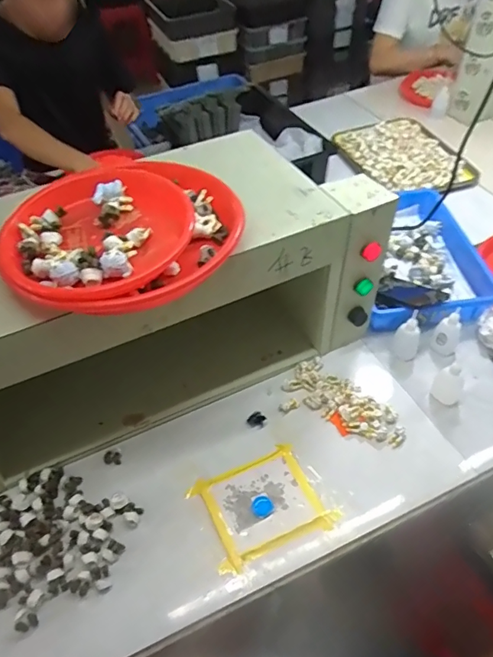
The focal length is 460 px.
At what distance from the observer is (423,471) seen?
663 mm

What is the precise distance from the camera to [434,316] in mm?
875

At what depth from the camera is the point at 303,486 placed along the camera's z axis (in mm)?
665

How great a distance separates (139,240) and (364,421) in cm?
43.5

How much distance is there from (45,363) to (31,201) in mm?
204

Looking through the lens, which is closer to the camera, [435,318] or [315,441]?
[315,441]

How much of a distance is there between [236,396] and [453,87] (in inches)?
47.70

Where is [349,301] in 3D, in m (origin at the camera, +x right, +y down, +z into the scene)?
(0.170, -0.041, 0.775)

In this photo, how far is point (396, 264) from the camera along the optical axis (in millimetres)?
991

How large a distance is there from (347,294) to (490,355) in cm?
29.7

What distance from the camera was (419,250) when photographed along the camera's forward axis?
1.02 metres

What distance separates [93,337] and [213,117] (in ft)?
3.37

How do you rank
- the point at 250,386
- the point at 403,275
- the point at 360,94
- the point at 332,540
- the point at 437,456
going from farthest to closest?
the point at 360,94 > the point at 403,275 > the point at 250,386 > the point at 437,456 > the point at 332,540

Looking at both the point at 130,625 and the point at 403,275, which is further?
the point at 403,275

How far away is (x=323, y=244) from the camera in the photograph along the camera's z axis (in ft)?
2.15

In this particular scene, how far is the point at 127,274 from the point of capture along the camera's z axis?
20.45 inches

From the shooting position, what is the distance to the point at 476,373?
2.622ft

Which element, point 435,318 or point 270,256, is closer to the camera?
point 270,256

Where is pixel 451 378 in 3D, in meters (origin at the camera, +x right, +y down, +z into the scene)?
(0.326, 0.082, 0.730)

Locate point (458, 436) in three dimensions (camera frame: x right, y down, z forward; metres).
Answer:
(0.349, 0.181, 0.744)

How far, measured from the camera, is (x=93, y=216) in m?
0.61

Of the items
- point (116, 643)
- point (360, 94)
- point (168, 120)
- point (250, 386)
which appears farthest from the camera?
point (360, 94)

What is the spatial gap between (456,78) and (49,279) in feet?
4.56
